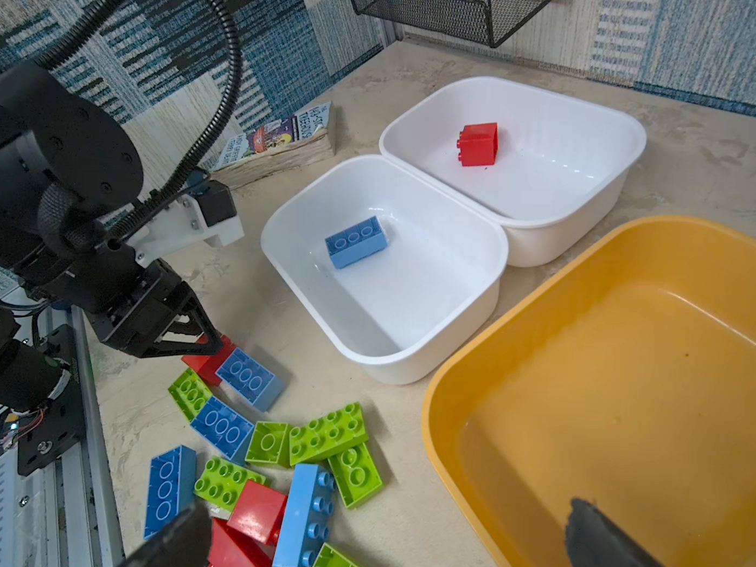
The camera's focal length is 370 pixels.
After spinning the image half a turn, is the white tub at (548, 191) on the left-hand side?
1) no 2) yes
2
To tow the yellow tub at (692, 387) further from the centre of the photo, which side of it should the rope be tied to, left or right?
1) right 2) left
1
